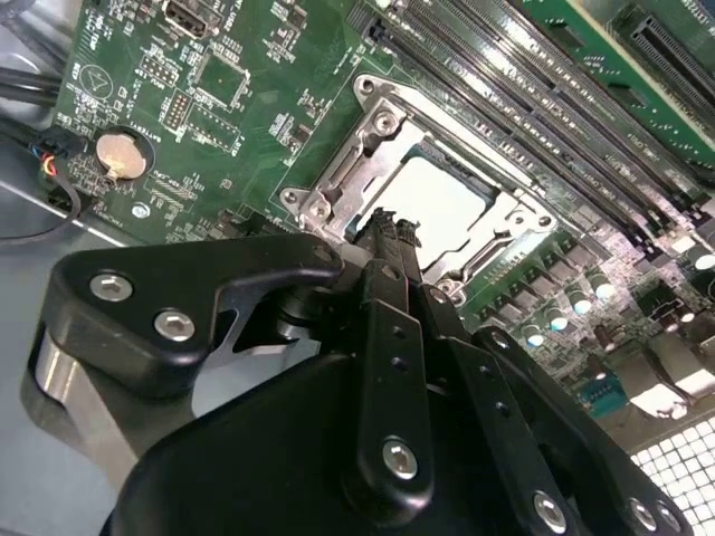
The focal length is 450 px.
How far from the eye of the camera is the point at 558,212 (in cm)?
18.7

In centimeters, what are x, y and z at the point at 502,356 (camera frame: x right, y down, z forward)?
(3.7, 2.3, 11.0)

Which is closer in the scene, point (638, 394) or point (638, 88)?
point (638, 88)

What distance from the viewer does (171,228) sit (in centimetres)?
20.4

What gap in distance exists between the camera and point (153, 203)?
7.74 inches

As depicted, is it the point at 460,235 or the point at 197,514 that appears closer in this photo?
the point at 197,514

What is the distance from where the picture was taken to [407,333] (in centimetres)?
9.4

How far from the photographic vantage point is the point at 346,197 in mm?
181

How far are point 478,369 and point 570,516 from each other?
0.033 metres

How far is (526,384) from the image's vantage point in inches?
4.12

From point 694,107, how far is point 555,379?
5.99 inches

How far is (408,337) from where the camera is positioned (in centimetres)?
9.3

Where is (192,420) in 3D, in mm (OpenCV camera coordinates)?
(-25, 24, 69)

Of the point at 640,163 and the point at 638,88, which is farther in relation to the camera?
the point at 640,163

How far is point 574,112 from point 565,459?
123mm

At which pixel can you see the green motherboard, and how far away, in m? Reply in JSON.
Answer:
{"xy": [223, 168], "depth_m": 0.184}

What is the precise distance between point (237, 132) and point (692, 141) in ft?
0.521

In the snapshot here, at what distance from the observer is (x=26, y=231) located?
0.179 m
